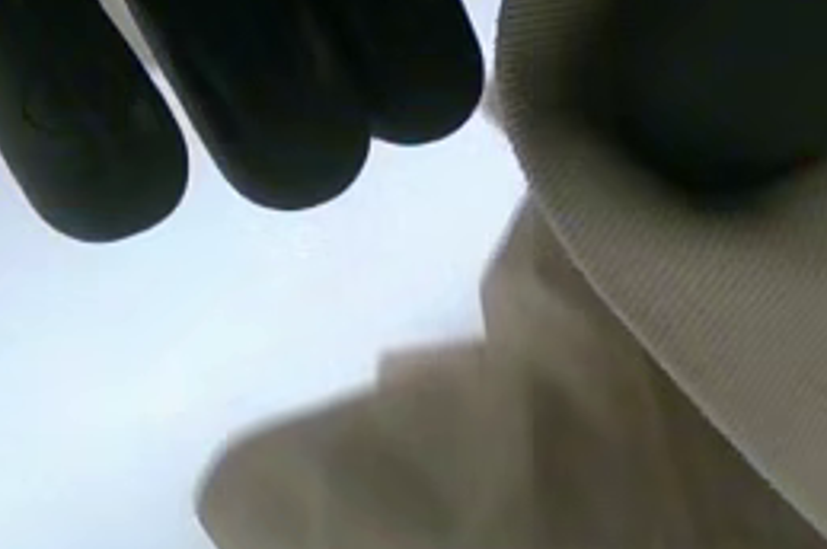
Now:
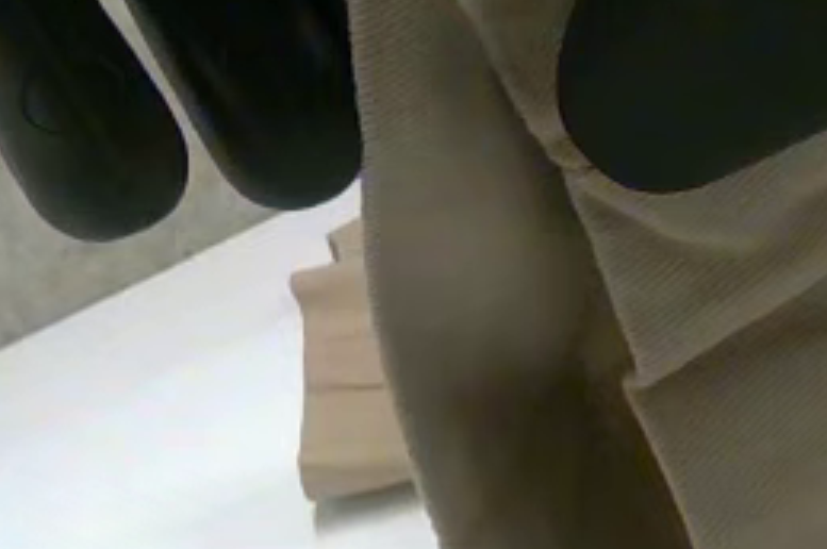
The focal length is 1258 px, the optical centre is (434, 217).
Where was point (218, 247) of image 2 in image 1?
out of view
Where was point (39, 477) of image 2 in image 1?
out of view
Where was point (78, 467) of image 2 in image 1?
out of view
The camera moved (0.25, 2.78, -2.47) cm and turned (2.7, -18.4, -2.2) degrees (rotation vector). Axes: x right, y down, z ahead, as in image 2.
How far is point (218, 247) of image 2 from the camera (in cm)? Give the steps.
In image 1: out of view, so can't triangulate
Depth by eye ≈ 69.6 cm
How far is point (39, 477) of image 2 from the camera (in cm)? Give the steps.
In image 1: out of view, so can't triangulate
Depth by eye ≈ 50.8 cm
